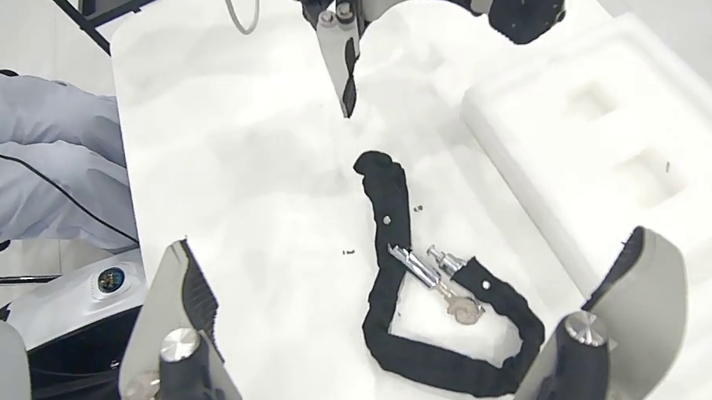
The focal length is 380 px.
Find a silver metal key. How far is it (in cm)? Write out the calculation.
Location: (462, 308)
Edge pixels: (397, 246), (477, 320)
Size in the image = sqrt((477 - 397)^2 + (320 - 246)^2) = 109 px
Real size: about 9.9 cm
Depth = focal length * real size / size in the image = 380 * 9.9 / 109 = 34.5 cm
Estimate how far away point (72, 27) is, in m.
1.369
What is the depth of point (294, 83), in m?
0.450
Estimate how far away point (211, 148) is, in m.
0.433
